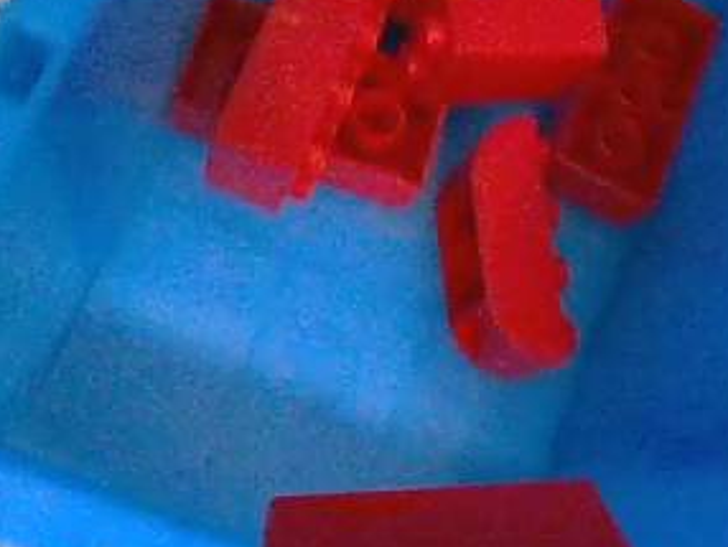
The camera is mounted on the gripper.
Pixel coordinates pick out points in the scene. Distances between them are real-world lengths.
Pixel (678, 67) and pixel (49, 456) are 19 cm apart.
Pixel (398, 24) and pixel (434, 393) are 9 cm apart.
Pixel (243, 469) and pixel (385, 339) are 5 cm apart.
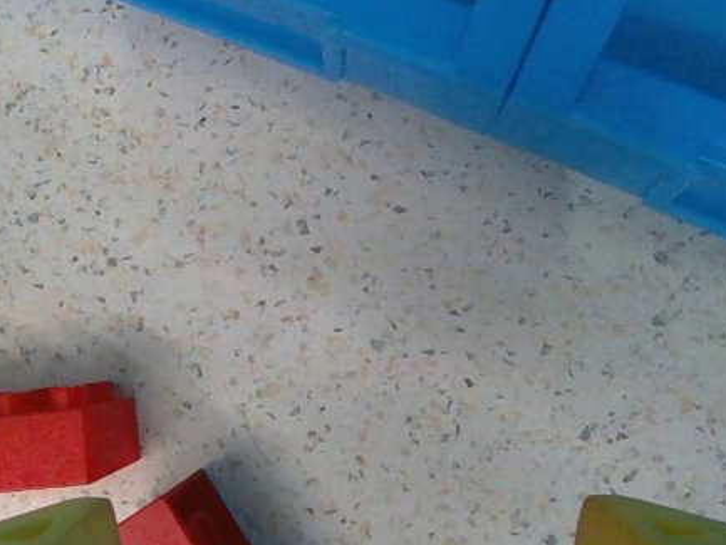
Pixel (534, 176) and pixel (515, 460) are 8 cm apart.
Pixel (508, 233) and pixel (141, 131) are 11 cm apart.
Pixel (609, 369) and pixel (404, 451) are 6 cm apart.
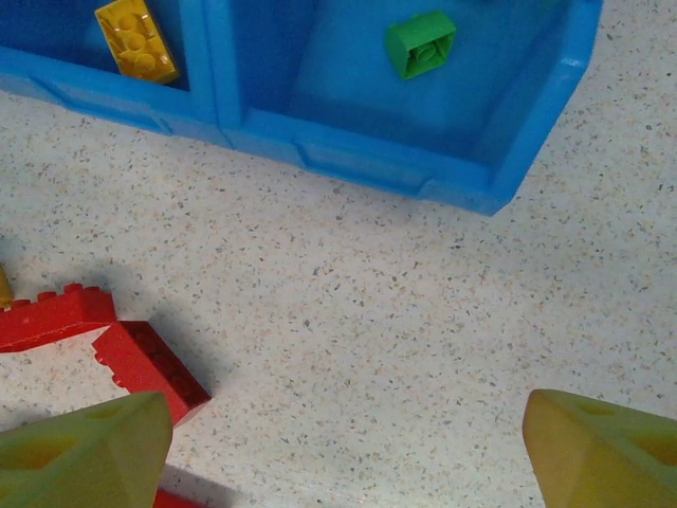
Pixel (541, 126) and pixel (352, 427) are 18 cm apart.
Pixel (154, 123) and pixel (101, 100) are 3 cm apart.
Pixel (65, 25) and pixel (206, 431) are 28 cm apart.
